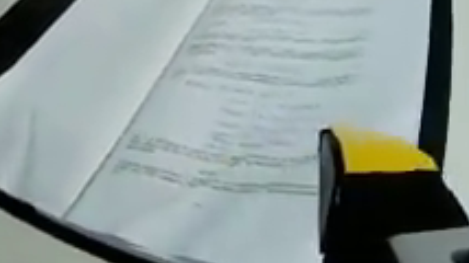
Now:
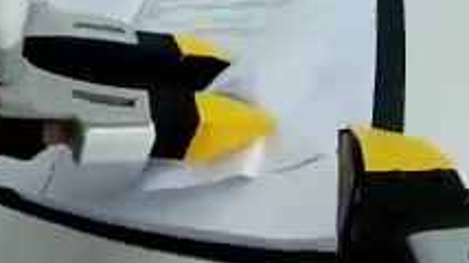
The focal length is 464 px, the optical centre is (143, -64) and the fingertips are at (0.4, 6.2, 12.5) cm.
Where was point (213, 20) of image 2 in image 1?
[262, 65]
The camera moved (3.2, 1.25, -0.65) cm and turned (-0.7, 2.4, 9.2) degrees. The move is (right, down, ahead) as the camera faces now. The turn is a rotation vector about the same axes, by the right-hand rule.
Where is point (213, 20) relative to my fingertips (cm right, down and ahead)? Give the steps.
In image 1: (262, 65)
Lens distortion: too large to triangulate
Estimated depth ≈ 30.9 cm
Right of the camera ≈ 4.8 cm
Down from the camera ≈ 5.7 cm
From the fingertips = (right, down, depth) - fingertips = (4.8, 5.7, 30.9) - (0.4, 6.2, 12.5) = (4.4, -0.5, 18.4) cm
Is that point where the fingertips would close? no
